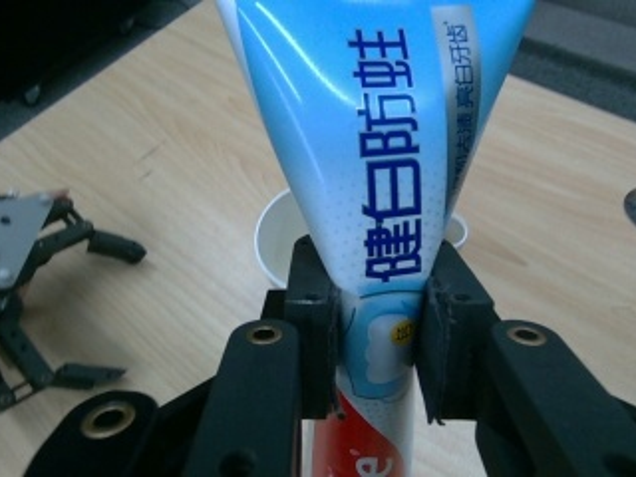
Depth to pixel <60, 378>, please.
27.3 cm

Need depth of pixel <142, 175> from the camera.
41.1 cm

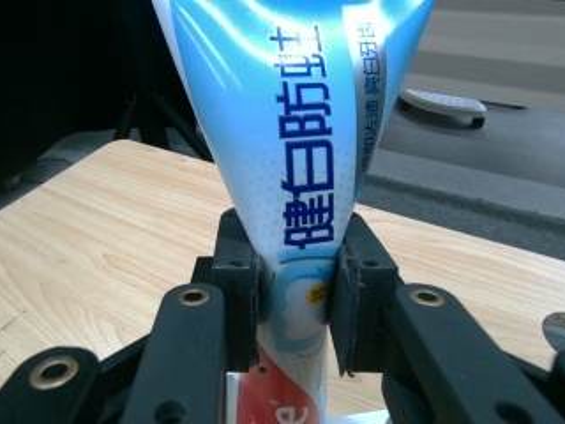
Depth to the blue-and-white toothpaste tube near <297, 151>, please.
7.3 cm

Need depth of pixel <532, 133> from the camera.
180.8 cm

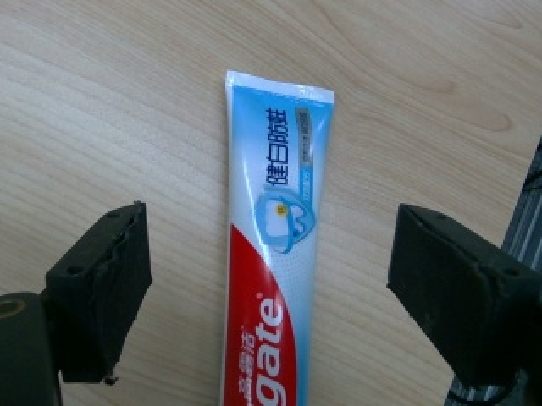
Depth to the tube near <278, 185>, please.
16.9 cm

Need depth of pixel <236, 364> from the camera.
15.9 cm

